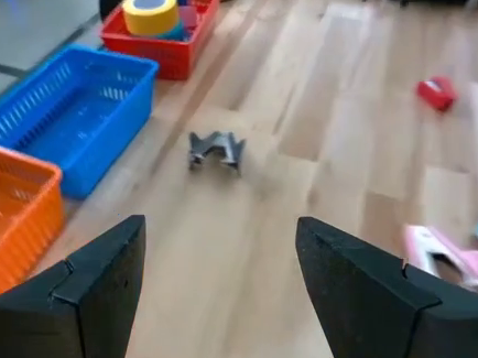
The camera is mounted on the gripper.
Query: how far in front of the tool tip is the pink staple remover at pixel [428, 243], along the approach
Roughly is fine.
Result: 13 centimetres
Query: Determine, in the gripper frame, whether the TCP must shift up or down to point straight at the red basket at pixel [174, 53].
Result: up
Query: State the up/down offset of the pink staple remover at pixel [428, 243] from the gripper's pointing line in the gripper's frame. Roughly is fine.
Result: down 8 centimetres
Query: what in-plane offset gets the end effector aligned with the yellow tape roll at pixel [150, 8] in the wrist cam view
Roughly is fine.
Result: left 6 centimetres / up 10 centimetres
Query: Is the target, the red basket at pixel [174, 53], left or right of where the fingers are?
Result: left
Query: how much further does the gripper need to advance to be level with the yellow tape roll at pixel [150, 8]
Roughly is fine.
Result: 33 centimetres
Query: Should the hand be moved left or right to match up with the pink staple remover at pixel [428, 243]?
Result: right
